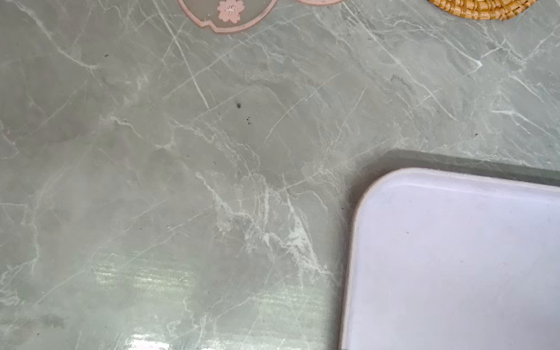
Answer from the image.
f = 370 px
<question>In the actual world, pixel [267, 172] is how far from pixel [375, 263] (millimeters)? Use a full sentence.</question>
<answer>Taking depth into account, pixel [267, 172] and pixel [375, 263] are 80mm apart.</answer>
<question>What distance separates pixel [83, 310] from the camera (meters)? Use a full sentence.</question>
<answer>Pixel [83, 310] has a depth from the camera of 0.204m.</answer>
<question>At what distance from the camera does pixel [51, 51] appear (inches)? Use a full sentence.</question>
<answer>The depth of pixel [51, 51] is 8.0in.</answer>
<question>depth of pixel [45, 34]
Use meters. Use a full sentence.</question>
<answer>Pixel [45, 34] lies at roughly 0.203m from the camera.</answer>
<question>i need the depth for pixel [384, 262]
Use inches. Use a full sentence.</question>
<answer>The distance from the camera to pixel [384, 262] is 8.6in.</answer>
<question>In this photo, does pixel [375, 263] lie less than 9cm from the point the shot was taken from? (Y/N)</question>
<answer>N.</answer>
